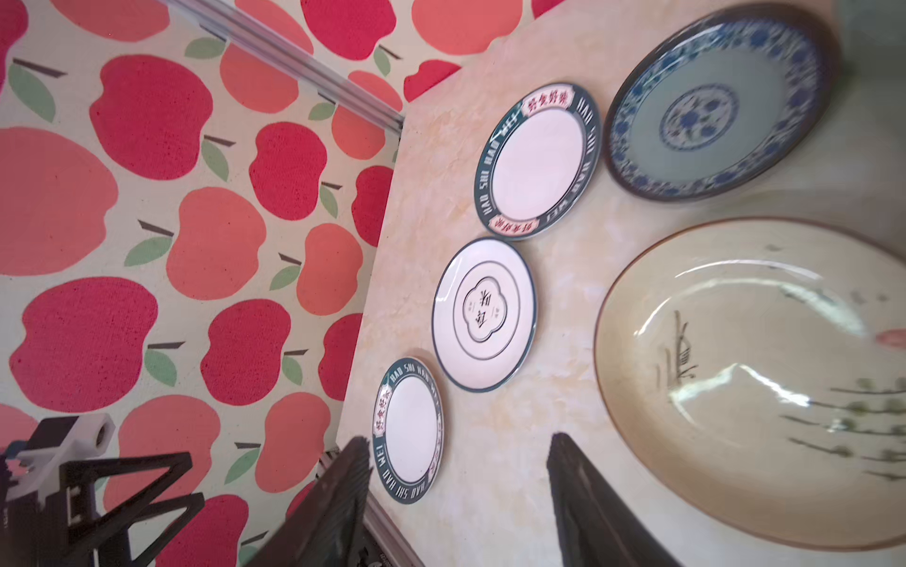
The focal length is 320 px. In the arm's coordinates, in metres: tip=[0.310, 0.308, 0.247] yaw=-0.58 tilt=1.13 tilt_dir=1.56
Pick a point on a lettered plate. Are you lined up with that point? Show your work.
Lettered plate: pixel (542, 148)
Going straight down, the gripper lands at: (681, 426)
Error right in the image ≈ -0.074 m
Error up in the image ≈ 0.286 m
Image right, in the arm's axes = (cos(yaw), sin(yaw)) = (cos(-0.58), sin(-0.58)) = (0.836, -0.548)
Image up, in the arm's axes = (-sin(yaw), cos(yaw)) = (0.548, 0.836)
Move = error right * image right + error up * image up = -0.074 * (0.836, -0.548) + 0.286 * (0.548, 0.836) = (0.095, 0.280) m
Target = tip + move = (0.310, 0.308) + (0.095, 0.280) = (0.405, 0.588) m
Length of the move = sqrt(0.095^2 + 0.280^2) = 0.296 m
Lined up (within 0.02 m)? 0.296 >= 0.02, so no
